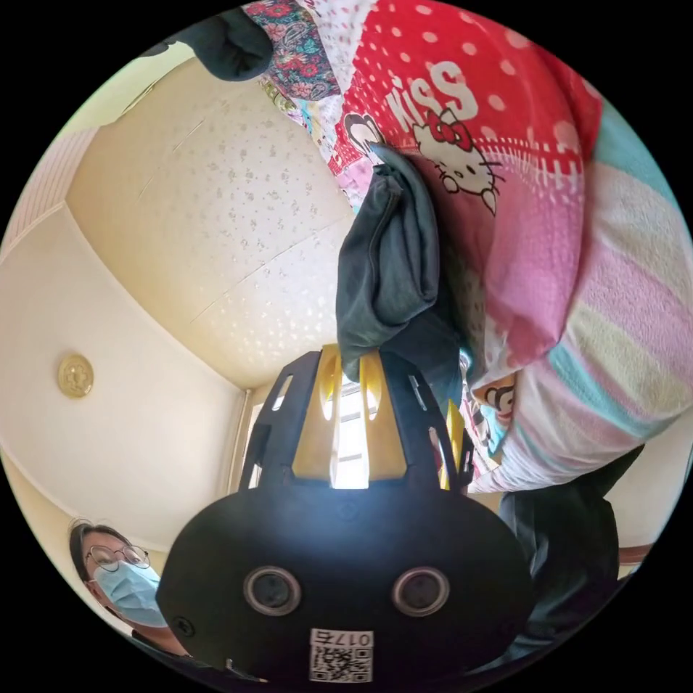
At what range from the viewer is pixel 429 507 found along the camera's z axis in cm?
4.2

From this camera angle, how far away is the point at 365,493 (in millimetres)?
46

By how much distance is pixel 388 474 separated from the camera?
5.6cm

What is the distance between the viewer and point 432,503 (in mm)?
43

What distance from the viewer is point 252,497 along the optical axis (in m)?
0.044

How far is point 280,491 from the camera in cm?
4.6

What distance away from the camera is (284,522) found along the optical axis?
3.9 centimetres

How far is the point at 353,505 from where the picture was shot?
1.71 inches

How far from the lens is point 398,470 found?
0.187ft
